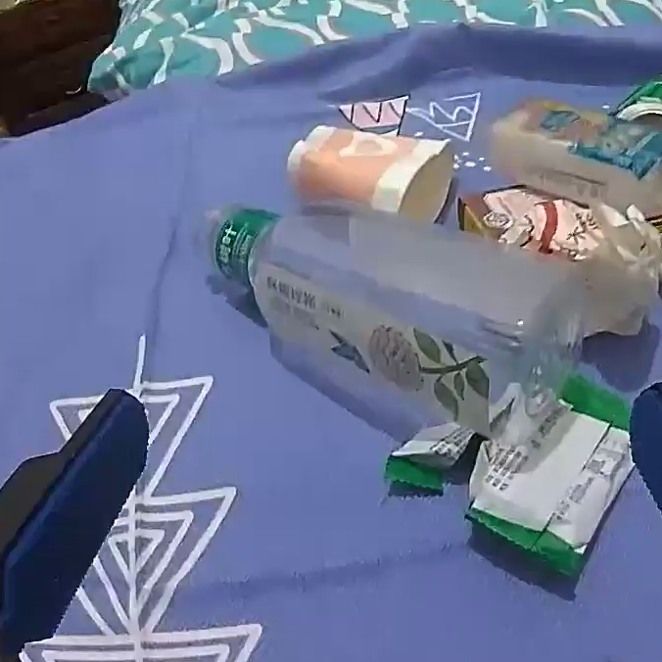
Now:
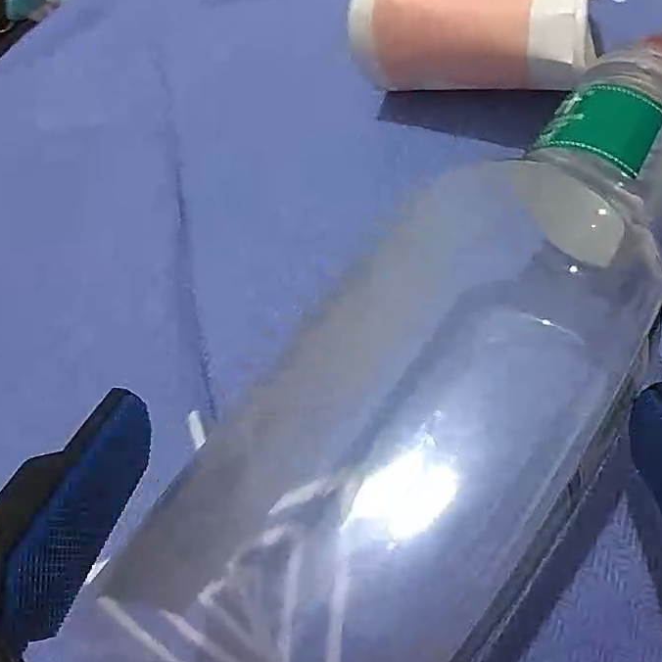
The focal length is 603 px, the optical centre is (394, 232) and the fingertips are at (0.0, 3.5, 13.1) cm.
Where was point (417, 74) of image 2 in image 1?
[318, 202]
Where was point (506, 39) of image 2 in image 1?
[363, 192]
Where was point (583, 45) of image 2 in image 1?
[400, 202]
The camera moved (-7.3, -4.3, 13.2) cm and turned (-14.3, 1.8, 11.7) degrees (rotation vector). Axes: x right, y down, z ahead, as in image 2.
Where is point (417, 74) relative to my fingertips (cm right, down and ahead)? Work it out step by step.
Match in image 1: (318, 202)
Lens distortion: small
Corrected for the turn = (318, 202) rotated by (14.3, -1.8, -11.7) degrees = (275, 66)
Parallax in x = 275 − 417 = -142 px
Pixels from centre = 275 − 394 = -119 px
Depth = (focal length × move right − pixels from centre × move ahead) ÷ parallax = (603 × (-7.3) − (-119) × 13.2) ÷ (-142) = (-4401.9 − (-1570.8)) ÷ (-142) = -2831.1 ÷ (-142) = 19.9 cm
Right of the camera = (x − centre x) × depth ÷ focal length = (417 − 394) × 19.9 ÷ 603 = 0.8 cm
Down from the camera = (y − centre y) × depth ÷ focal length = (74 − 232) × 19.9 ÷ 603 = -5.2 cm
Offset = (right, down, depth) − fingertips = (0.8, -5.2, 19.9) − (0.0, 3.5, 13.1) = (0.8, -8.7, 6.8) cm
Between the fingers? no
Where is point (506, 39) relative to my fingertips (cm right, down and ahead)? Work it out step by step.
Match in image 1: (363, 192)
Lens distortion: small
Corrected for the turn = (363, 192) rotated by (14.3, -1.8, -11.7) degrees = (318, 45)
Parallax in x = 318 − 506 = -188 px
Pixels from centre = 318 − 394 = -76 px
Depth = (focal length × move right − pixels from centre × move ahead) ÷ parallax = (603 × (-7.3) − (-76) × 13.2) ÷ (-188) = (-4401.9 − (-1003.2)) ÷ (-188) = -3398.7 ÷ (-188) = 18.1 cm
Right of the camera ≈ 3.6 cm
Down from the camera ≈ -6.1 cm
Offset = (right, down, depth) − fingertips = (3.6, -6.1, 18.1) − (0.0, 3.5, 13.1) = (3.6, -9.6, 5.0) cm
Between the fingers? no
